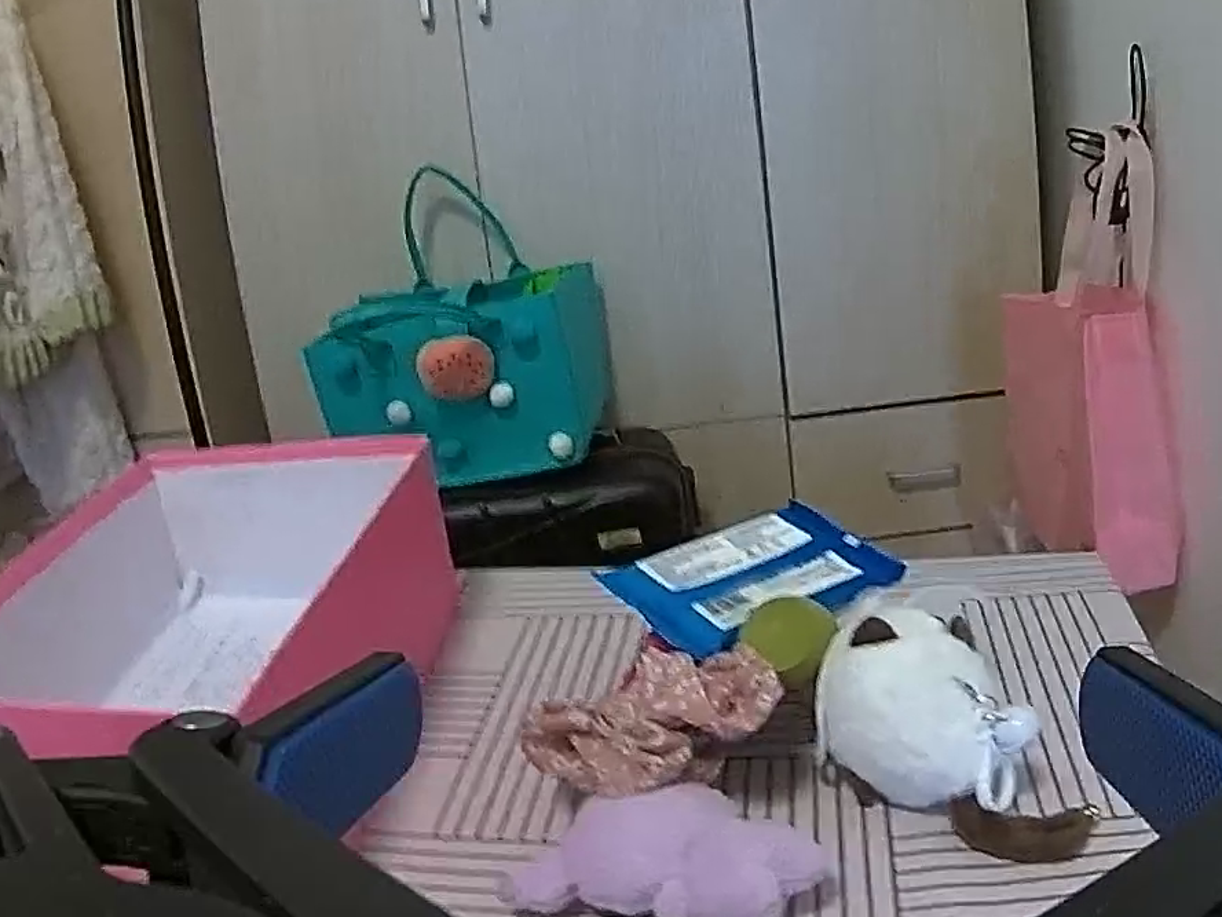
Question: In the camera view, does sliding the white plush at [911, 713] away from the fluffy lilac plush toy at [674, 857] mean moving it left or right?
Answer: right

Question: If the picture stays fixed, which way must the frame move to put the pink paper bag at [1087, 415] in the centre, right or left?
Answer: right

